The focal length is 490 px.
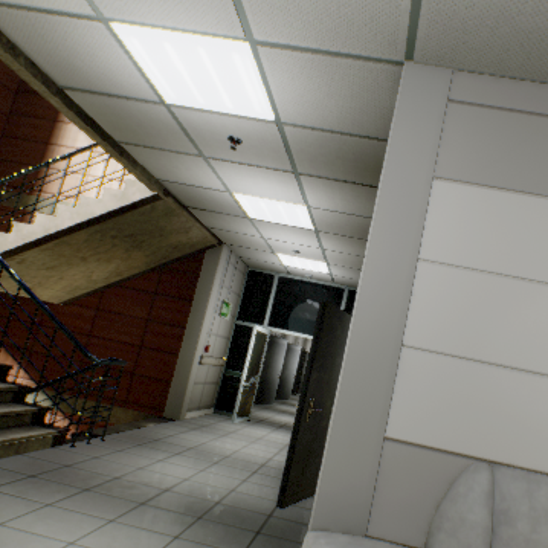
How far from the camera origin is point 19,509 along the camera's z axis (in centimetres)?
365

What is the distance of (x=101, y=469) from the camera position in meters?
4.97

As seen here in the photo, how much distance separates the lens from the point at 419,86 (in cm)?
288

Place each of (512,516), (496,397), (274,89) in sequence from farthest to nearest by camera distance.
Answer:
1. (274,89)
2. (496,397)
3. (512,516)

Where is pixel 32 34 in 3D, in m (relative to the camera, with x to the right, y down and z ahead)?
(-1.70, -1.72, 3.84)

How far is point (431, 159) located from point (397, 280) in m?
0.74

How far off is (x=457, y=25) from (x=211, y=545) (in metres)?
3.70

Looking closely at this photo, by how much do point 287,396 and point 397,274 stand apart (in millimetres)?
15876

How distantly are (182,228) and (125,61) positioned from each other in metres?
4.36

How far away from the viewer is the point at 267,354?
14282 mm

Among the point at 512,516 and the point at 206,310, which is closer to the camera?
the point at 512,516

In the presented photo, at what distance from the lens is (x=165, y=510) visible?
4108mm

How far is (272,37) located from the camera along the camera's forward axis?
3.07 meters

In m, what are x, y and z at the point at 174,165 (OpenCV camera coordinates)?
(-1.09, -1.23, 5.83)

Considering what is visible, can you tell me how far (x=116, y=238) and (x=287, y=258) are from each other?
122 inches

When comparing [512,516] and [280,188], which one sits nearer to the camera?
[512,516]

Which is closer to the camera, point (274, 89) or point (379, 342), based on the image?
point (379, 342)

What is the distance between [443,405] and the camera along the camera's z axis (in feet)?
8.19

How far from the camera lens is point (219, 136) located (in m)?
4.72

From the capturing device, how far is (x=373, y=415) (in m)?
2.53

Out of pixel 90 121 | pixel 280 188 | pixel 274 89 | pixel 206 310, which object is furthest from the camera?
pixel 206 310

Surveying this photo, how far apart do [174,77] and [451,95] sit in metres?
2.10

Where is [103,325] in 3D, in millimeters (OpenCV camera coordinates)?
(-3080, 983, 9491)
